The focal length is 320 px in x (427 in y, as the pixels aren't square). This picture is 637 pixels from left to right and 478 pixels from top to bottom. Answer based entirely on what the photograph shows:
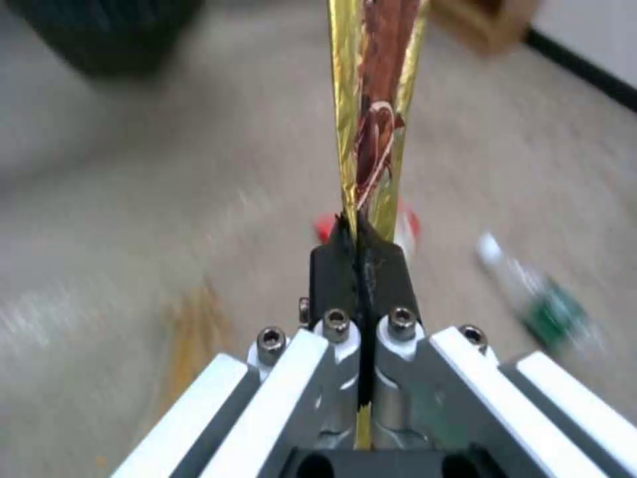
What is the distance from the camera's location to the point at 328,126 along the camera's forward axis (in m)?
0.590

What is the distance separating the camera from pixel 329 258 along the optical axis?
123 mm
